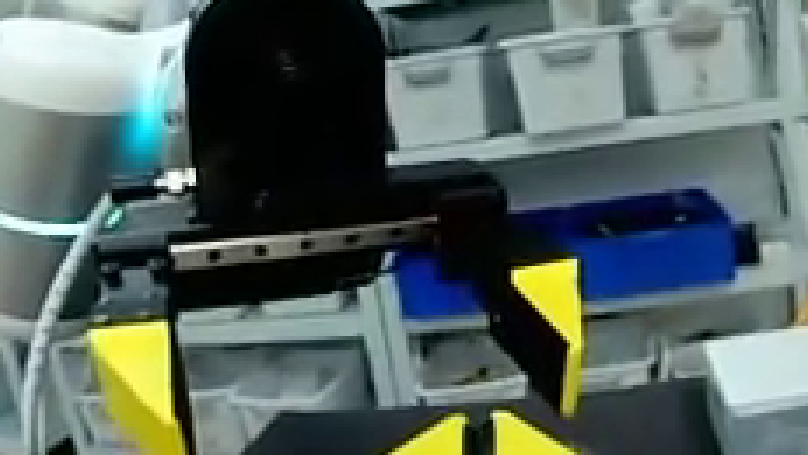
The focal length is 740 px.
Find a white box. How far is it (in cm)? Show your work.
Pixel: (564, 75)
Edges: (515, 85), (619, 76)
Size in pixels = √((619 − 515)² + (85 − 76)²) = 104 px
True size ≈ 24.7 cm
Depth = focal length × true size ÷ size in pixels = 740 × 24.7 ÷ 104 = 175.8 cm
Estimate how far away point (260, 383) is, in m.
2.05
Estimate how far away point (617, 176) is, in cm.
233.4
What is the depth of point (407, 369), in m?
1.93
